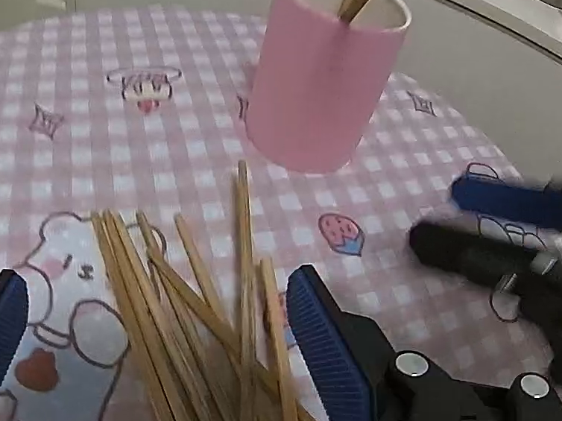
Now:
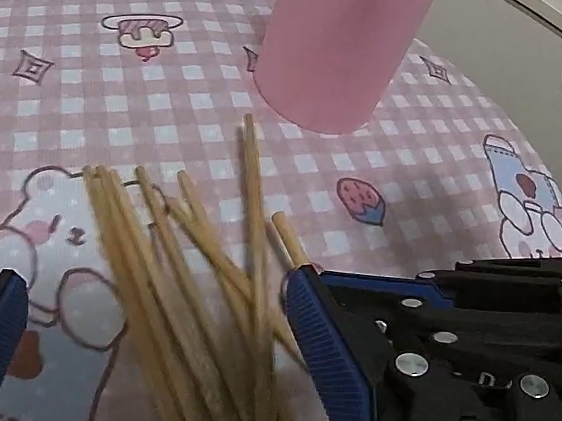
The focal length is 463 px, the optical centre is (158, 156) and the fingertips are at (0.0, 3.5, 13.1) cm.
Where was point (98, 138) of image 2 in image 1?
[104, 185]
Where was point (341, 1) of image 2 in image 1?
[315, 57]
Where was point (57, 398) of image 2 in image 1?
[69, 407]
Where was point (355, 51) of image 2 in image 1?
[332, 100]
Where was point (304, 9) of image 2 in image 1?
[285, 64]
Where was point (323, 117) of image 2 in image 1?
[307, 159]
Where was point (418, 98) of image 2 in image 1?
[402, 133]
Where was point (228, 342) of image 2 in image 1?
[216, 360]
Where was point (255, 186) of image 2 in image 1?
[246, 223]
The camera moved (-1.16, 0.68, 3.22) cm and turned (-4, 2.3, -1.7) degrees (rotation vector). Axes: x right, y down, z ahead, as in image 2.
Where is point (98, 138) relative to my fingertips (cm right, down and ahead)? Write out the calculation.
Match in image 1: (104, 185)
Lens distortion: small
With the camera's turn undone = (104, 185) rotated by (4, -2.3, 1.7) degrees = (85, 151)
Parallax in x = 85 - 98 = -13 px
Pixels from centre = 85 - 158 = -73 px
Depth = (focal length * move right - pixels from centre * move ahead) / parallax = (463 * (-1.16) - (-73) * 3.22) / (-13) = (-537.08 - (-235.06)) / (-13) = -302.02 / (-13) = 23.2 cm
Right of the camera = (x - centre x) * depth / focal length = (98 - 158) * 23.2 / 463 = -3.0 cm
Down from the camera = (y - centre y) * depth / focal length = (138 - 156) * 23.2 / 463 = -0.9 cm
From the fingertips = (right, down, depth) - fingertips = (-3.0, -0.9, 23.2) - (0.0, 3.5, 13.1) = (-3.0, -4.4, 10.1) cm
Is that point where the fingertips would close? no
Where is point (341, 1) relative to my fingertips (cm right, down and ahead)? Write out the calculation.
Match in image 1: (315, 57)
Lens distortion: too large to triangulate
Depth by eye ≈ 19.5 cm
Right of the camera ≈ 8.5 cm
Down from the camera ≈ -7.2 cm
From the fingertips = (right, down, depth) - fingertips = (8.5, -7.2, 19.5) - (0.0, 3.5, 13.1) = (8.5, -10.7, 6.4) cm
Is that point where the fingertips would close? no
